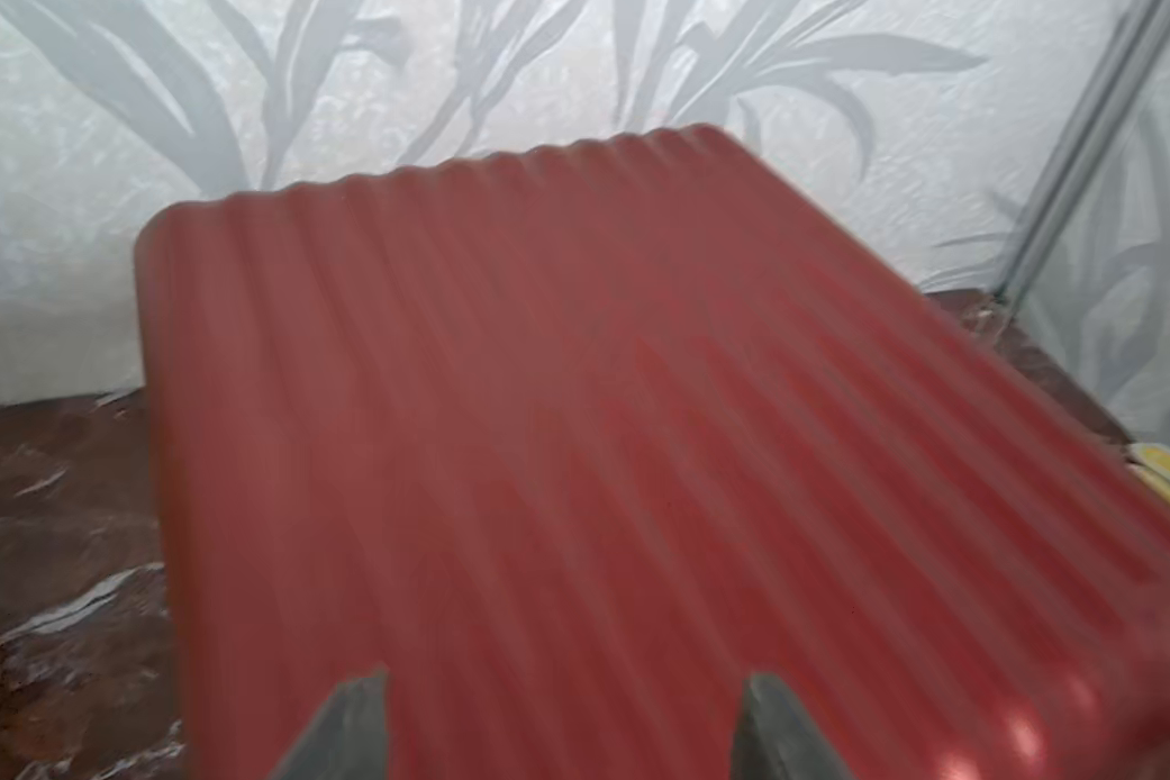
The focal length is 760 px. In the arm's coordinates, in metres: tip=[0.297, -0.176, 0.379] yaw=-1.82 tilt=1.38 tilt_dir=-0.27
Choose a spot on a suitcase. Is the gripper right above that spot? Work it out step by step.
Suitcase: at (580, 447)
Going straight down, the gripper lands: below the image
Gap right in the image: about 0.026 m
Gap up in the image: about 0.159 m
Image right, in the arm's axes = (cos(yaw), sin(yaw)) = (cos(-1.82), sin(-1.82)) = (-0.247, -0.969)
Image up, in the arm's axes = (-sin(yaw), cos(yaw)) = (0.969, -0.247)
Move = gap right * image right + gap up * image up = 0.026 * (-0.247, -0.969) + 0.159 * (0.969, -0.247) = (0.148, -0.064) m
New position = tip + move = (0.297, -0.176) + (0.148, -0.064) = (0.445, -0.240) m
Distance to move = sqrt(0.148^2 + (-0.064)^2) = 0.161 m
Lined up (within 0.02 m)? 0.161 >= 0.02, so no
